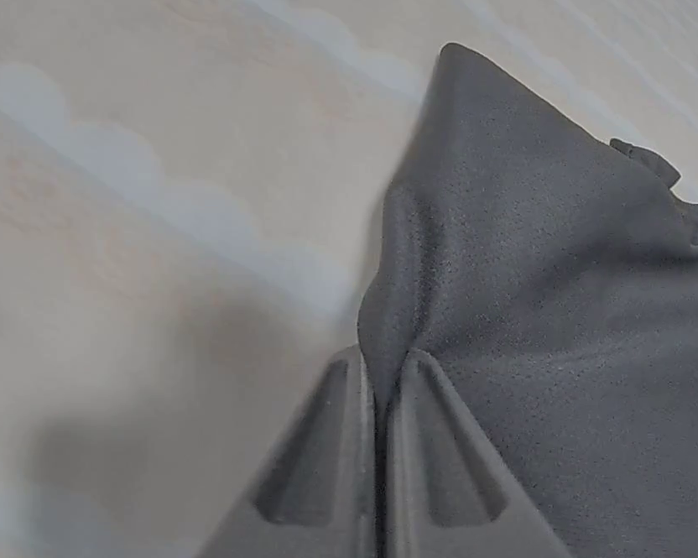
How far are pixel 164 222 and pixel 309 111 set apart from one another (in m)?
0.055

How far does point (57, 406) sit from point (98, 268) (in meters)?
0.031

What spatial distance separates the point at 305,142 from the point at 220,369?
66mm

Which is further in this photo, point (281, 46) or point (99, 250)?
point (281, 46)

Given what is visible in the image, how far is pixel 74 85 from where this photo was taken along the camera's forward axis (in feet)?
0.313

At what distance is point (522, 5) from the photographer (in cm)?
19.1

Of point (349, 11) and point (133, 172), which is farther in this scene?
point (349, 11)

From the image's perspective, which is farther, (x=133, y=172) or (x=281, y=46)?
(x=281, y=46)

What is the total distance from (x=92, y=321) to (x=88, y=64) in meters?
0.067

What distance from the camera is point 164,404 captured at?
96 mm

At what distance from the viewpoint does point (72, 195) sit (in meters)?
0.093

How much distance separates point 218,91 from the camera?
113mm

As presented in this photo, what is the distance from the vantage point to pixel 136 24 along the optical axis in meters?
0.104

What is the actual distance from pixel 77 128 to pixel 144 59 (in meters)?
0.028

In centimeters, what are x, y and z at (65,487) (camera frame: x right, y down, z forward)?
(-5.8, 4.7, 8.4)

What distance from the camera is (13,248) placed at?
0.086 meters

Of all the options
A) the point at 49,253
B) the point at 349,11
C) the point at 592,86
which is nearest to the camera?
the point at 49,253

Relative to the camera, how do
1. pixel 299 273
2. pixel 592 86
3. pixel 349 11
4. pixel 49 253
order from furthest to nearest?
pixel 592 86 > pixel 349 11 > pixel 299 273 > pixel 49 253

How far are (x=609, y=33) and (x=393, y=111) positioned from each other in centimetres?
21.7

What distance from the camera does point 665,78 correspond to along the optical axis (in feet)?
0.852

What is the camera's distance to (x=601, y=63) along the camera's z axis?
0.214 metres

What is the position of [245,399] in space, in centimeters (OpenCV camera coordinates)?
(-2.4, 2.9, 10.4)

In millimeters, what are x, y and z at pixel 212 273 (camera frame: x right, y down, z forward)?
(-33, 0, 106)
